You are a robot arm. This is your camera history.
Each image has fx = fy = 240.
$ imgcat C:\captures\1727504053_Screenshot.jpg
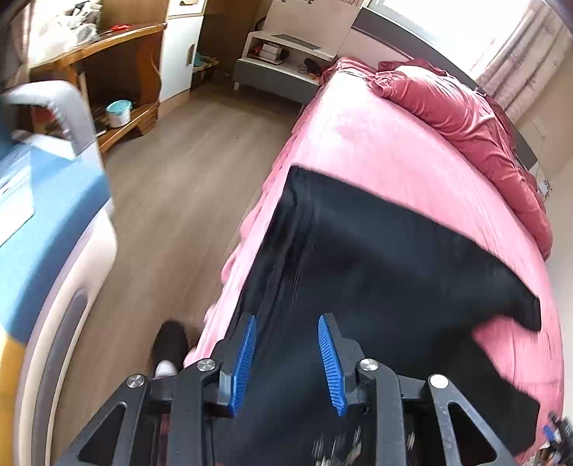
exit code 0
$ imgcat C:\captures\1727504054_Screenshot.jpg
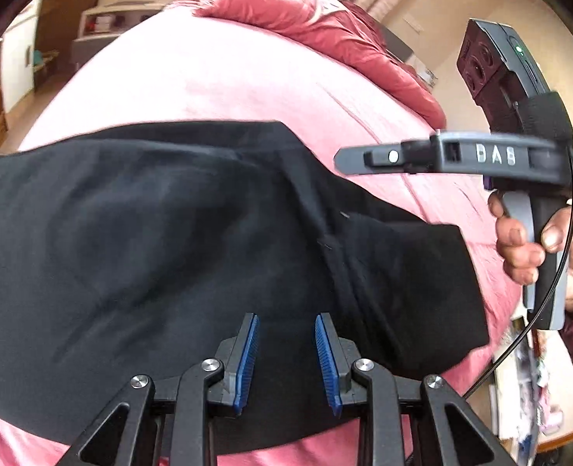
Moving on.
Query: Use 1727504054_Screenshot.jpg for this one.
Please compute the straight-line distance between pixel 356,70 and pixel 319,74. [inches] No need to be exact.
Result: 22
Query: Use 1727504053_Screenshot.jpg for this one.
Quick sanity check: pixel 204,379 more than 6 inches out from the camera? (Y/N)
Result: N
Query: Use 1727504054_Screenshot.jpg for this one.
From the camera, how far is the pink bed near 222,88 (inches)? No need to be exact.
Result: 12
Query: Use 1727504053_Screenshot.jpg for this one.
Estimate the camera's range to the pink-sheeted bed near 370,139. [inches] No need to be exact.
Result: 20
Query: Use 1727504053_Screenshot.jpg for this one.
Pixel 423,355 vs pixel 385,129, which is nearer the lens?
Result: pixel 423,355
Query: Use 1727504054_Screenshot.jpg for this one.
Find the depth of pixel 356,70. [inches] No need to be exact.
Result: 37
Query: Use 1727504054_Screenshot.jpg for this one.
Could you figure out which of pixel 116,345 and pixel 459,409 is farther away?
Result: pixel 116,345
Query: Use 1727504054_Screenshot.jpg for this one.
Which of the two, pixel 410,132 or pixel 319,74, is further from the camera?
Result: pixel 410,132
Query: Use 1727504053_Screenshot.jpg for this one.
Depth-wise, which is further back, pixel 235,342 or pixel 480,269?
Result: pixel 480,269
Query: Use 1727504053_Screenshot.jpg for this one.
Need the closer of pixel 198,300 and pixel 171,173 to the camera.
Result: pixel 198,300
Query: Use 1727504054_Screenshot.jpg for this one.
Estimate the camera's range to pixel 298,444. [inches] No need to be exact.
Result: 5
